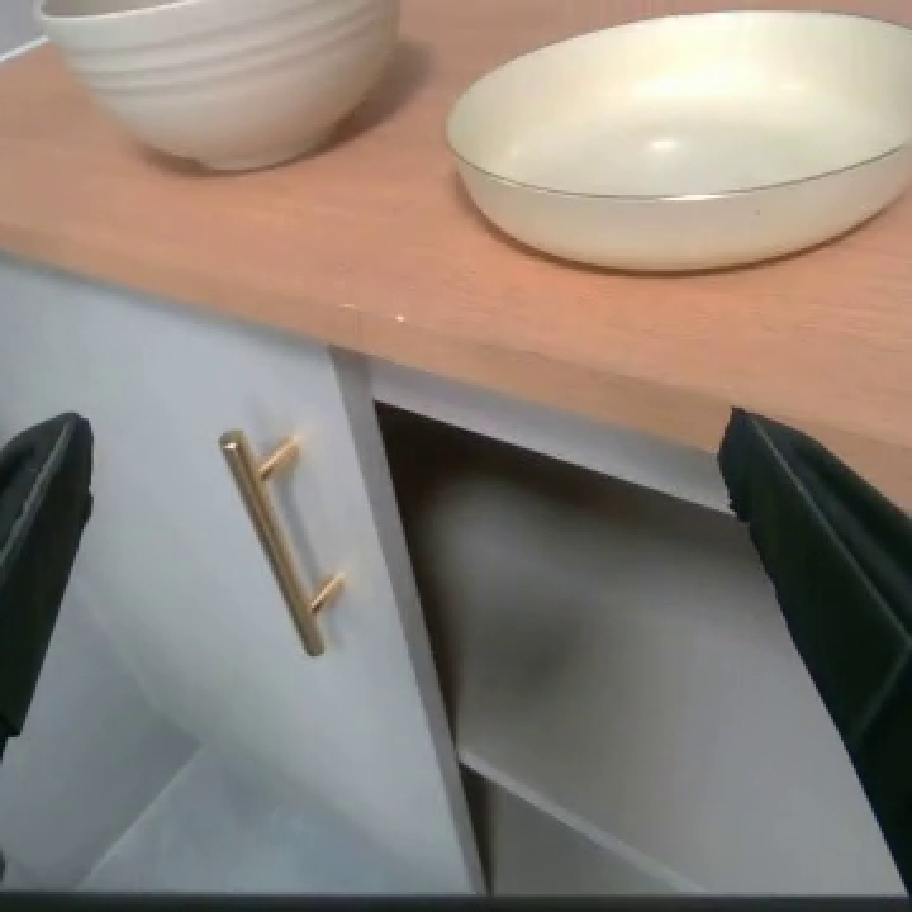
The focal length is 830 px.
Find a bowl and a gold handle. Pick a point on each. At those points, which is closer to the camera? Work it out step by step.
Bowl: at (229, 77), depth ≈ 28.8 cm
Gold handle: at (249, 472), depth ≈ 34.5 cm
Comparison: 28.8 < 34.5
Answer: bowl
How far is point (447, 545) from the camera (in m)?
0.666
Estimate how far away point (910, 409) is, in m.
0.178
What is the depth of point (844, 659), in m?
0.090
